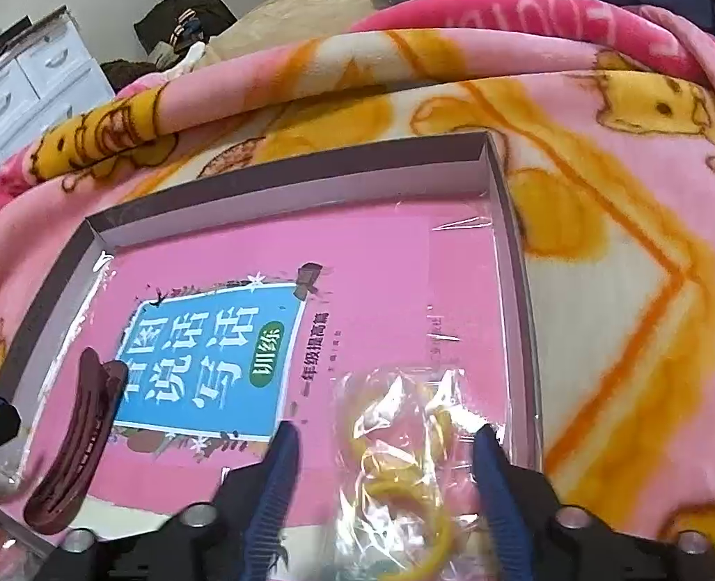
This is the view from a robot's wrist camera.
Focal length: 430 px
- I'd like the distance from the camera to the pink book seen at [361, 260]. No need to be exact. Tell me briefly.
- Looks like 222 millimeters.
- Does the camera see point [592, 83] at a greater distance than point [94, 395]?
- Yes.
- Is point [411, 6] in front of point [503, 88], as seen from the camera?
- No.
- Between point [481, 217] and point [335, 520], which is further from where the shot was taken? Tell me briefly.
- Point [481, 217], it's more distant.
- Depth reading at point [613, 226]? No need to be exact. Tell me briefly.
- 190 millimeters, roughly.
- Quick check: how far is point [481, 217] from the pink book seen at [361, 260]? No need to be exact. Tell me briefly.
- 68 millimeters or so.
